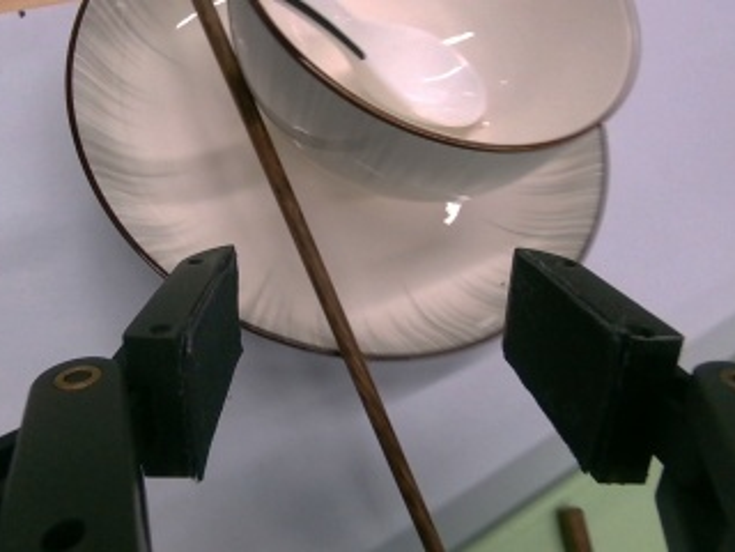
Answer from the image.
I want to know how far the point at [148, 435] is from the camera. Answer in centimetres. 7.1
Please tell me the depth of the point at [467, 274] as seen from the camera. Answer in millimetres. 179
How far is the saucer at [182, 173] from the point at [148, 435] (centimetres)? 11.3
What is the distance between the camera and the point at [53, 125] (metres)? 0.164
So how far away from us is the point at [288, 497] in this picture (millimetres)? 150
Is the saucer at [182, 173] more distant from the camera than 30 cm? no
